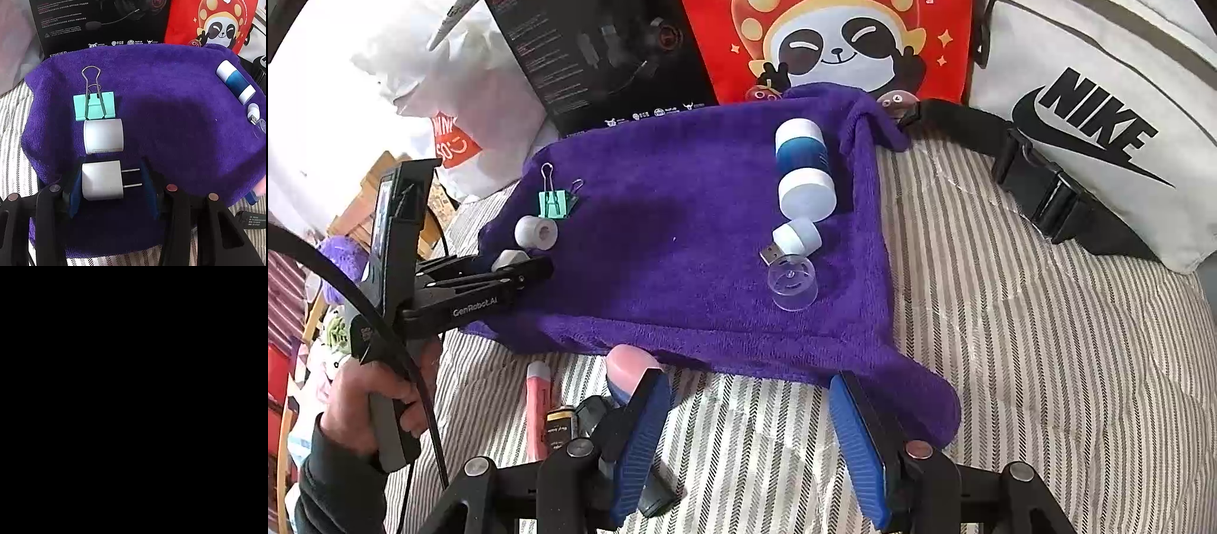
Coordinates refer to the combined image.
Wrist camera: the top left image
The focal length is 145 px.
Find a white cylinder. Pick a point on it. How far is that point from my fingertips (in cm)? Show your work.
Where the fingertips would meet: pixel (112, 161), depth ≈ 13.1 cm
White cylinder: pixel (103, 136), depth ≈ 11.1 cm
Forward = object depth - fingertip depth = 11.1 - 13.1 = -2.0 cm
Right of the fingertips ≈ -0.7 cm
Down from the fingertips ≈ -2.5 cm
Straight-line distance = √(forward² + right² + down²) = √((-2.0)² + (-0.7)² + (-2.5)²) = 3.3 cm
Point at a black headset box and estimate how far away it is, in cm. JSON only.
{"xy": [101, 3], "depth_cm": 14.6}
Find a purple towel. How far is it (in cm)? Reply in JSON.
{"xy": [174, 125], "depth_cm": 14.5}
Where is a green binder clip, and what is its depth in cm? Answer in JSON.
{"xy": [94, 106], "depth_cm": 14.3}
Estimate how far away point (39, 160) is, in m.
0.09
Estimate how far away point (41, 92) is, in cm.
13.1
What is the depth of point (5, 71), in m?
0.15
